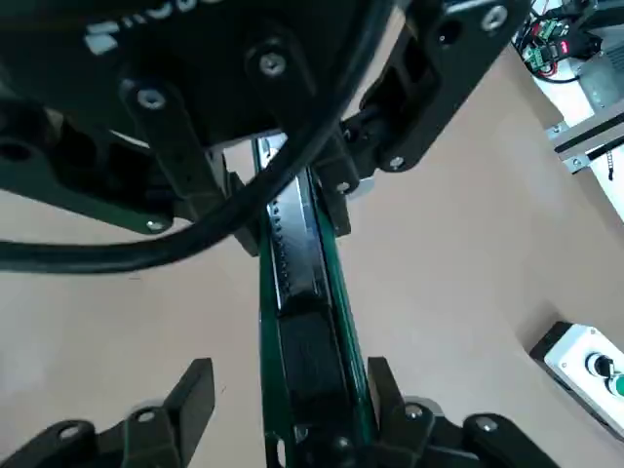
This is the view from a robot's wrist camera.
The knife seen at (304, 323) and point (213, 399): which one is nearer to the camera?
The knife seen at (304, 323)

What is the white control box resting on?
The beige surface.

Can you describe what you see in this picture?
Black gripper parts and a curved black cable surround a long green and black tool with a notched metal strip, above a beige surface with a push-button box at the right and electronics in the top right corner.

How far is it from point (72, 119) over to the knife seen at (304, 323) in millimeters? No need to be exact.
85 millimetres

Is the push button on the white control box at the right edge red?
No, it's green.

How much extra distance from the camera does point (219, 294) have compared with point (53, 71) in millimeters? No need to be exact.
477 millimetres

